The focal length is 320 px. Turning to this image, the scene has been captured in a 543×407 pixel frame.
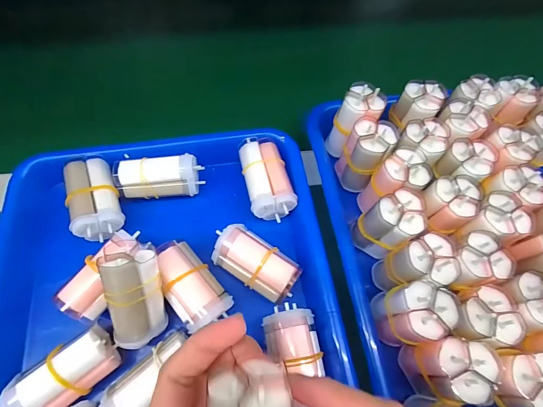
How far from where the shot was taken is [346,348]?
0.718ft

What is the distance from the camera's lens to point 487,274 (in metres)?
0.209

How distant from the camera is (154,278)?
211 millimetres

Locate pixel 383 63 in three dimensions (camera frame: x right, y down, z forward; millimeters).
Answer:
(438, -550, 1261)

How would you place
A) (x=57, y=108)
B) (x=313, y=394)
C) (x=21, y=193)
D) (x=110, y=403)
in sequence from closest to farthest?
(x=313, y=394) < (x=110, y=403) < (x=21, y=193) < (x=57, y=108)

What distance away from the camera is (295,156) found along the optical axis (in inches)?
11.23

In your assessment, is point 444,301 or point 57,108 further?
point 57,108

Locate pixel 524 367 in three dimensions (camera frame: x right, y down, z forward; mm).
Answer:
(146, 95, 187)

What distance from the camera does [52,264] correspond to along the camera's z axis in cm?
26.2

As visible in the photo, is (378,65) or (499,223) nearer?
(499,223)

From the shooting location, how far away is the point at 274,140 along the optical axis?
0.953 feet

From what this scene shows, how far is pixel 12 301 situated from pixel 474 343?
314 millimetres

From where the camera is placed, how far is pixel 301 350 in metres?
0.212

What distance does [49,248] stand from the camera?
0.263 metres

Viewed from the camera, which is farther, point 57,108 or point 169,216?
point 57,108

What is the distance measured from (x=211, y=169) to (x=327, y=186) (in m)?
0.110

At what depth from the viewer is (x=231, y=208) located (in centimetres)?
29.9

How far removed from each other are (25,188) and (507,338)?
366 millimetres

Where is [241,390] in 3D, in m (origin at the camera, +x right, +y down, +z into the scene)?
(-0.012, 0.073, 0.124)

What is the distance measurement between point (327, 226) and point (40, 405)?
22.5 centimetres

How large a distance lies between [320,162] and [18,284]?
0.258 m

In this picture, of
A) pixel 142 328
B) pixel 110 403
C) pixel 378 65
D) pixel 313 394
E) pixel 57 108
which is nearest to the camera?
pixel 313 394

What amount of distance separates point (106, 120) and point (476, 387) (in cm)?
75.9
